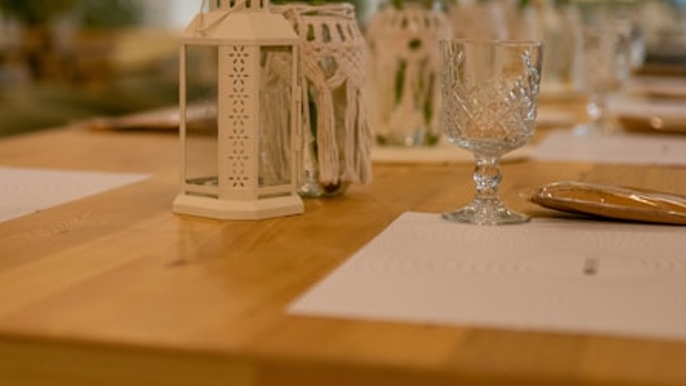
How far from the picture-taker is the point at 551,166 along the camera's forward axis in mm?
1875

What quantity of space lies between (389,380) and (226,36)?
631 mm

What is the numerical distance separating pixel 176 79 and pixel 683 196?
7.82 ft

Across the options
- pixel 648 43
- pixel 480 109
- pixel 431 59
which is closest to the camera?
pixel 480 109

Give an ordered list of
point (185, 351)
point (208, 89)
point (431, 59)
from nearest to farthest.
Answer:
point (185, 351) < point (431, 59) < point (208, 89)

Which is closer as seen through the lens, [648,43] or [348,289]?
[348,289]

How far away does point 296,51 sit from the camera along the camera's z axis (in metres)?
1.38

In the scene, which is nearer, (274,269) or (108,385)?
(108,385)

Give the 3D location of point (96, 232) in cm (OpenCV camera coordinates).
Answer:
(-22, 4, 125)

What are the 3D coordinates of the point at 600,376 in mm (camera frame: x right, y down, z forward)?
(135, 96, 769)

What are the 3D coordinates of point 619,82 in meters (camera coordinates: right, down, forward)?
(0.51, -0.21, 2.65)

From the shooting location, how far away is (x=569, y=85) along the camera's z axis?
335 centimetres

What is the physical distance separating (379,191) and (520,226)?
308mm

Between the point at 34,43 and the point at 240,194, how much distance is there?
20.2 ft

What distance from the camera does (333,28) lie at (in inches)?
58.4

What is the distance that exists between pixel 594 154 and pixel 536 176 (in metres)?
0.30

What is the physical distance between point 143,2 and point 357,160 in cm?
828

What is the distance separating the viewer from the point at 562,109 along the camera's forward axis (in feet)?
9.51

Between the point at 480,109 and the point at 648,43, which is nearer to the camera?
the point at 480,109

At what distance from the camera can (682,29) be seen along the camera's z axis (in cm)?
1204

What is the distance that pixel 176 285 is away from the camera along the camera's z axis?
1.01 meters

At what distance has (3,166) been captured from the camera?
177cm

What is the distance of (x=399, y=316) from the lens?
912mm
